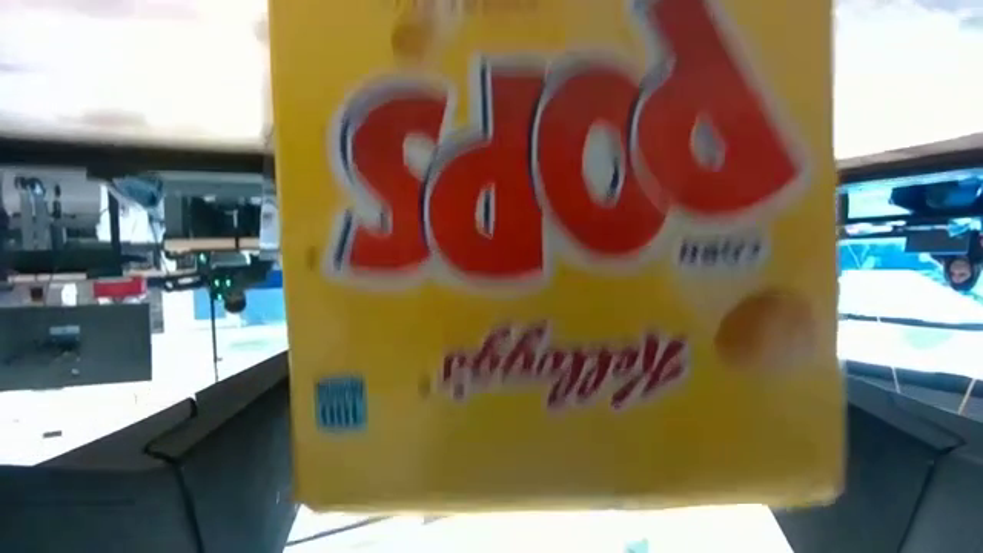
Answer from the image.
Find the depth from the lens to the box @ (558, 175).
0.067 meters
